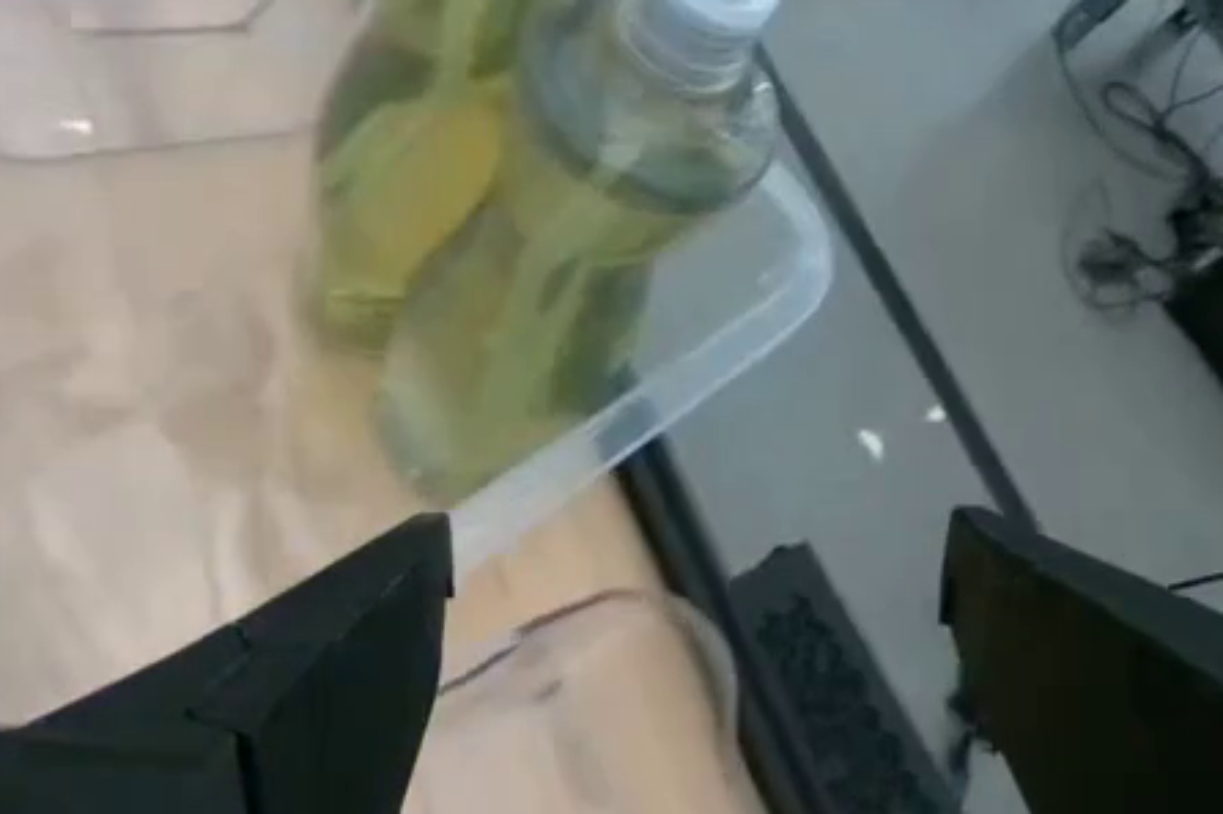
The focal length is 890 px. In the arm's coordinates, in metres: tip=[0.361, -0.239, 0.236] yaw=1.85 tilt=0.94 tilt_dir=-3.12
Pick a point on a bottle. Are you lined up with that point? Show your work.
Bottle: pixel (643, 116)
Where the gripper would land if it went straight down: (399, 778)
Gap right in the image ≈ 0.008 m
Gap up in the image ≈ 0.107 m
Image right, in the arm's axes = (cos(yaw), sin(yaw)) = (cos(1.85), sin(1.85)) = (-0.276, 0.961)
Image up, in the arm's axes = (-sin(yaw), cos(yaw)) = (-0.961, -0.276)
Move = gap right × image right + gap up × image up = 0.008 × (-0.276, 0.961) + 0.107 × (-0.961, -0.276) = (-0.105, -0.022) m
New position = tip + move = (0.361, -0.239) + (-0.105, -0.022) = (0.256, -0.261) m
Distance to move = √((-0.105)² + (-0.022)²) = 0.107 m
Lined up (within 0.02 m)? 0.107 ≥ 0.02, so no
